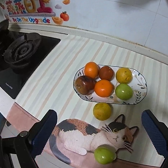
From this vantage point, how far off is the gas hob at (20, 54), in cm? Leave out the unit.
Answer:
49.3
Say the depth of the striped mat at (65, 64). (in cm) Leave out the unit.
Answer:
48.0
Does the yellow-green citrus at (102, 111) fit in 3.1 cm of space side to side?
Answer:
no
